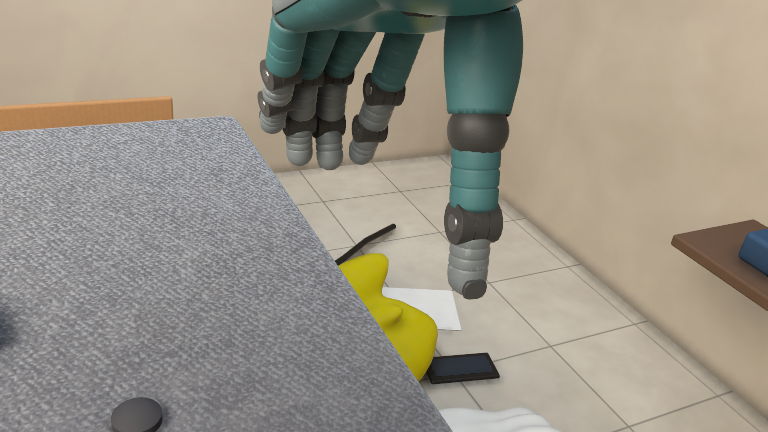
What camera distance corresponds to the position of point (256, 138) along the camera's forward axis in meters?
2.438

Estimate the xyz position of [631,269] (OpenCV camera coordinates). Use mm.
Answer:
(721, 156, 2000)

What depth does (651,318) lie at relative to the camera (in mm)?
1955

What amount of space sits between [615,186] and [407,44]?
1837mm

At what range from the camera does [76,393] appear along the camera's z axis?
0.591 meters

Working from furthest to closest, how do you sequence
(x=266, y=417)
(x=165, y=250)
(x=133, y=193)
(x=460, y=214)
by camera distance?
(x=133, y=193)
(x=165, y=250)
(x=266, y=417)
(x=460, y=214)

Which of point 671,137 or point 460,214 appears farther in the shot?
point 671,137

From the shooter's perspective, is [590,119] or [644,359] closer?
[644,359]

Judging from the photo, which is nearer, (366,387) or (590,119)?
(366,387)

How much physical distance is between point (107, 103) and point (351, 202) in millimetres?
1135

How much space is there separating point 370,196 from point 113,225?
1.653 metres

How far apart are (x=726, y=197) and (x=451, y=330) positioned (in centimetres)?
76.2

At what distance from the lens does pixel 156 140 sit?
3.434 feet

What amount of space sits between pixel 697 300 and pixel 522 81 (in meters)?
0.937

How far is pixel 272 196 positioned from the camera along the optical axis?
3.053ft

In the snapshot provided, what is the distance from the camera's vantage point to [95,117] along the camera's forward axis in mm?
1373

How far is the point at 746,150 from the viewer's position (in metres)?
1.617

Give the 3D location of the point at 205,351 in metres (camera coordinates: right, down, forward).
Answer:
(-0.170, 0.129, 0.653)

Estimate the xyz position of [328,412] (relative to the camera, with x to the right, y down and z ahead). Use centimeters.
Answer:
(-4.9, 17.2, 60.1)

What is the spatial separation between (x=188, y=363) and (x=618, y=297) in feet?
5.497

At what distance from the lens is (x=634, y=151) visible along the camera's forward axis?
1930 millimetres

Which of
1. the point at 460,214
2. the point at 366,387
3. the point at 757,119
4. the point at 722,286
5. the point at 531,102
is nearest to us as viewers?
the point at 460,214

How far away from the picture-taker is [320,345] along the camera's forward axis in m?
0.677
